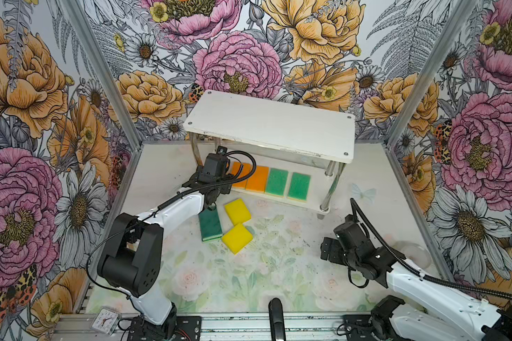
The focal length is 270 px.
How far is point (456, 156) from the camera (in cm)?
88.7
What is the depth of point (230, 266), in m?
0.87
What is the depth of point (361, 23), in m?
0.89
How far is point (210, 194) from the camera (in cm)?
68.5
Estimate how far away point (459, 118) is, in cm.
87.4
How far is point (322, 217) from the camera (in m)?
0.99
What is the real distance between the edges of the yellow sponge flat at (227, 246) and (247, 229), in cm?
9.2
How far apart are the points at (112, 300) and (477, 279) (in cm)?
110.5
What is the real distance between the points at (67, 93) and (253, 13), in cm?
63.4
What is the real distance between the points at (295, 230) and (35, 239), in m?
0.77
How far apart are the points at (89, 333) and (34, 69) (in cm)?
73.8
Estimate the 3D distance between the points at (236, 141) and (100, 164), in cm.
57.0
